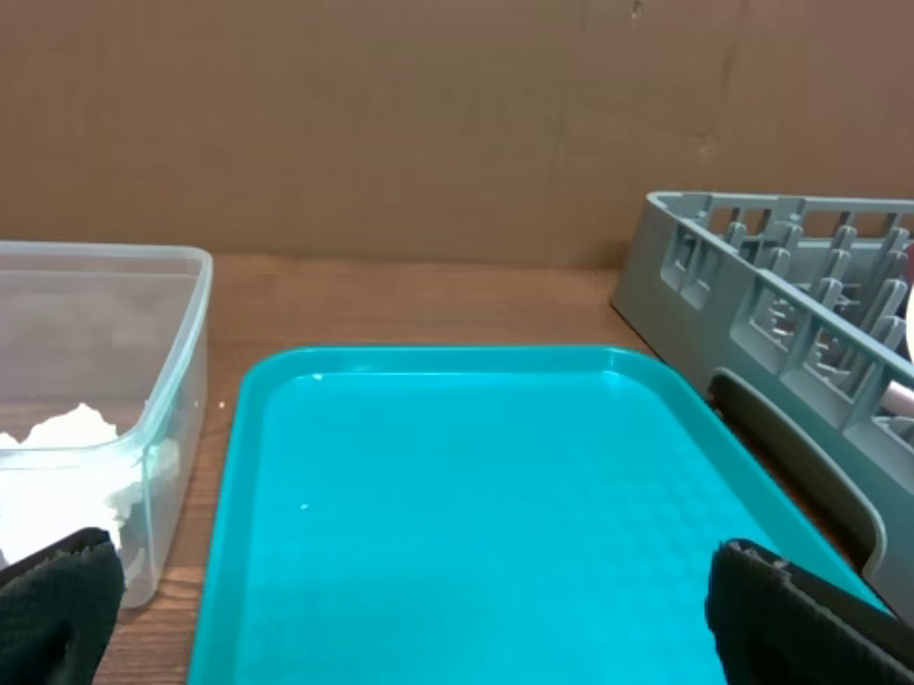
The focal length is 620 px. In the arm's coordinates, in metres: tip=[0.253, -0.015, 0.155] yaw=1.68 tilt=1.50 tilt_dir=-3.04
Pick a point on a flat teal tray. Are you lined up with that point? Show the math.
Flat teal tray: at (454, 495)
Where the gripper would land if it went straight down: below the image
Gap right in the image ≈ 0.036 m
Gap up in the image ≈ 0.187 m
Image right, in the arm's axes = (cos(yaw), sin(yaw)) = (cos(1.68), sin(1.68)) = (-0.109, 0.994)
Image up, in the arm's axes = (-sin(yaw), cos(yaw)) = (-0.994, -0.109)
Move = gap right · image right + gap up · image up = 0.036 · (-0.109, 0.994) + 0.187 · (-0.994, -0.109) = (-0.190, 0.015) m
New position = tip + move = (0.253, -0.015) + (-0.190, 0.015) = (0.063, 0.000) m
Length of the move = √((-0.190)² + 0.015²) = 0.191 m
Lined up (within 0.02 m)? 0.191 ≥ 0.02, so no
